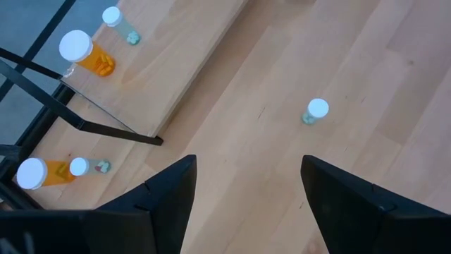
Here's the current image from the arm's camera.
- If you crop this photo a little at a time from the top edge, which of the white cap at (32, 171) or the orange bottle at (80, 50) gets cut off first?
- The orange bottle.
- Would the orange bottle at (80, 50) be left of centre in a horizontally flipped copy of this image?
- No.
